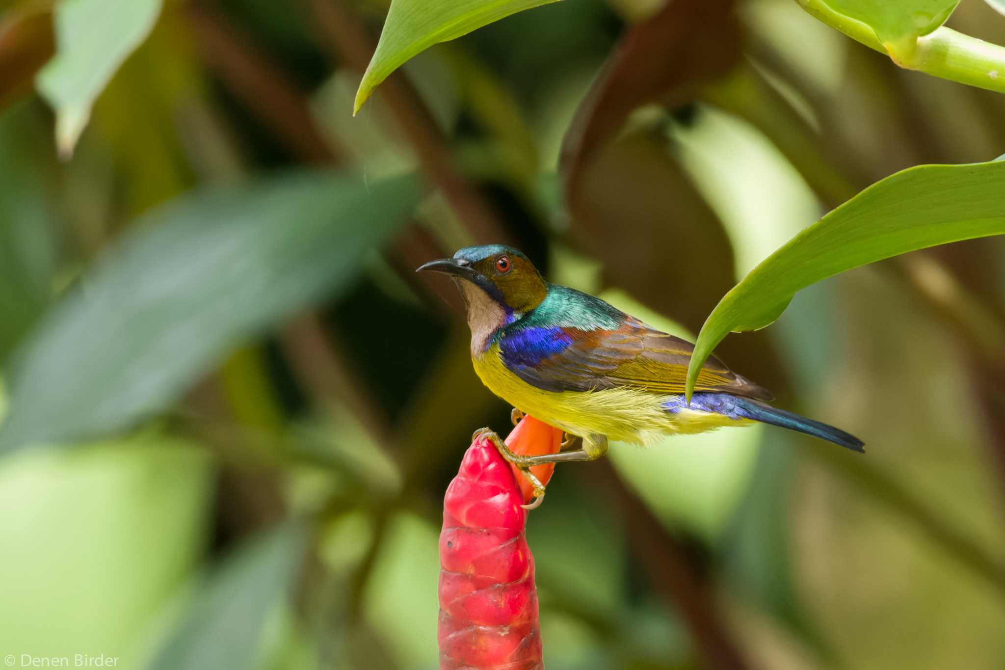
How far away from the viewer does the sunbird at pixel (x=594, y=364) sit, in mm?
Maybe 434 mm.

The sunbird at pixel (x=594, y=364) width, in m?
It's about 0.054 m across.

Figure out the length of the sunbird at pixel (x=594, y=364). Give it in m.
Best guess, 0.128 m.

